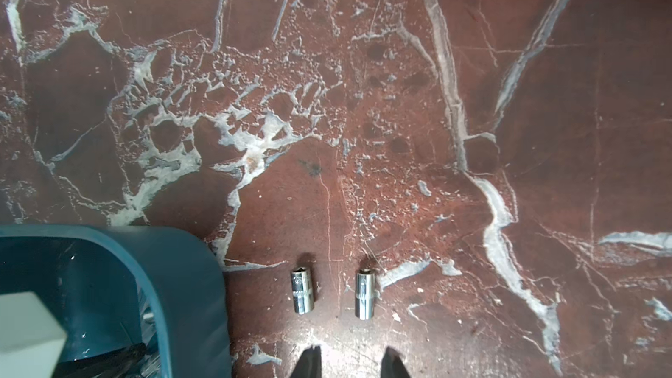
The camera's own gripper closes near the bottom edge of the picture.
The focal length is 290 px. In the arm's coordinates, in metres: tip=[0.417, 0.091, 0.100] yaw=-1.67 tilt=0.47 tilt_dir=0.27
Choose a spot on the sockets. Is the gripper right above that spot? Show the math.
Sockets: pixel (303, 290)
Where the gripper would land: (372, 287)
Gap right in the picture ≈ -0.044 m
Gap up in the picture ≈ -0.004 m
Picture right, in the arm's axes = (cos(yaw), sin(yaw)) = (cos(-1.67), sin(-1.67)) = (-0.099, -0.995)
Picture up, in the arm's axes = (-sin(yaw), cos(yaw)) = (0.995, -0.099)
Move = gap right × picture right + gap up × picture up = -0.044 × (-0.099, -0.995) + (-0.004) × (0.995, -0.099) = (0.000, 0.044) m
New position = tip + move = (0.417, 0.091) + (0.000, 0.044) = (0.417, 0.135) m
Length of the move = √(0.000² + 0.044²) = 0.044 m
Lined up (within 0.02 m)? 0.044 ≥ 0.02, so no
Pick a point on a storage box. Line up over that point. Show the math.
Storage box: pixel (194, 302)
Where the gripper would land: (372, 287)
Gap right in the picture ≈ -0.095 m
Gap up in the picture ≈ -0.004 m
Picture right, in the arm's axes = (cos(yaw), sin(yaw)) = (cos(-1.67), sin(-1.67)) = (-0.099, -0.995)
Picture up, in the arm's axes = (-sin(yaw), cos(yaw)) = (0.995, -0.099)
Move = gap right × picture right + gap up × picture up = -0.095 × (-0.099, -0.995) + (-0.004) × (0.995, -0.099) = (0.005, 0.095) m
New position = tip + move = (0.417, 0.091) + (0.005, 0.095) = (0.422, 0.186) m
Length of the move = √(0.005² + 0.095²) = 0.095 m
Lined up before the move (within 0.02 m)? 0.095 ≥ 0.02, so no
